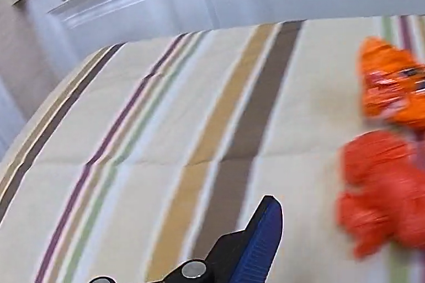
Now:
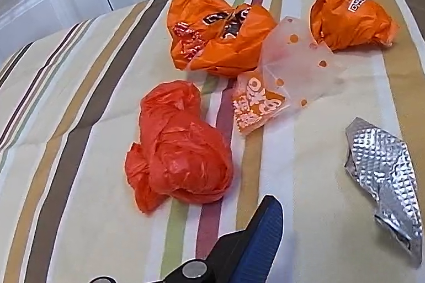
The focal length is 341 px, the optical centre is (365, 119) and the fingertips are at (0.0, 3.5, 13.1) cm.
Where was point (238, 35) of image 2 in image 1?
out of view
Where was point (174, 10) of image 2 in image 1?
[365, 56]
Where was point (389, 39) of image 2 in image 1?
out of view
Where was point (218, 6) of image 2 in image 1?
[408, 60]
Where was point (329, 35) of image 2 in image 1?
out of view
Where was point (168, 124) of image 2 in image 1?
[418, 182]
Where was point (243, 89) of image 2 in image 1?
out of view
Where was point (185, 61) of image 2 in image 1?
[377, 110]
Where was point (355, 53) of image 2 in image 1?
out of view
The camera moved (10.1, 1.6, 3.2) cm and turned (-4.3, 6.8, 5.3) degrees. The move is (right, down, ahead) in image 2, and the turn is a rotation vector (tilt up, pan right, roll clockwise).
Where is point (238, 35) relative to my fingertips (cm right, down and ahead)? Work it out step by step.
In image 1: out of view, so can't triangulate
Depth by eye ~ 20.6 cm
Right of the camera ~ -8.2 cm
Down from the camera ~ -5.5 cm
From the fingertips = (right, down, depth) - fingertips = (-8.2, -5.5, 20.6) - (0.0, 3.5, 13.1) = (-8.2, -9.0, 7.5) cm
Would the fingertips close on that exact spot? no
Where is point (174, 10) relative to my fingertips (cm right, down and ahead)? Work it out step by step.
In image 1: (365, 56)
Lens distortion: too large to triangulate
Depth by eye ~ 20.5 cm
Right of the camera ~ -13.5 cm
Down from the camera ~ -7.7 cm
From the fingertips = (right, down, depth) - fingertips = (-13.5, -7.7, 20.5) - (0.0, 3.5, 13.1) = (-13.5, -11.2, 7.4) cm
Would the fingertips close on that exact spot? no
